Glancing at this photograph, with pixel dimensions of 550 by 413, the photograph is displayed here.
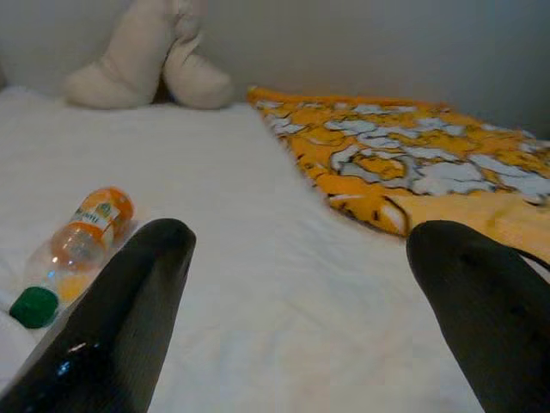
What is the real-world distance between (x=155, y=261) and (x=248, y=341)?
0.774ft

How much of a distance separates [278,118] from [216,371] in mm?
782

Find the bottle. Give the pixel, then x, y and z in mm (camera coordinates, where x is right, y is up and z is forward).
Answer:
[72,246], at (-202, -42, 351)

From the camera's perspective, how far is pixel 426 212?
0.447m

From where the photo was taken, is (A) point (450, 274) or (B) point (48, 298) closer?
(A) point (450, 274)

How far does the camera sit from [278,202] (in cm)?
52.7

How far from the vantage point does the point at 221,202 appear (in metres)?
0.515

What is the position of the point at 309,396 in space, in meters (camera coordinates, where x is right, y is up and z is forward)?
(0.025, -0.137, 0.251)

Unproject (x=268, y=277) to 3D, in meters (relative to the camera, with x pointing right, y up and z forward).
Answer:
(-0.006, -0.076, 0.367)

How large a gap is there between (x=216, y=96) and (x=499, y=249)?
1.038m

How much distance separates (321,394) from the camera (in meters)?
0.252

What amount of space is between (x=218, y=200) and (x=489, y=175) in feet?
1.675

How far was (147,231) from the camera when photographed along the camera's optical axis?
0.089 meters

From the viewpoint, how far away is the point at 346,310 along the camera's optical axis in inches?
12.96

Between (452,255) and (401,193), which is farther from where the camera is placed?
(401,193)

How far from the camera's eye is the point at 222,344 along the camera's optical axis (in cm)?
28.6

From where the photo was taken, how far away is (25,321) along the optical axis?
0.929 feet

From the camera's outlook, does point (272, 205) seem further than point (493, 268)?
Yes
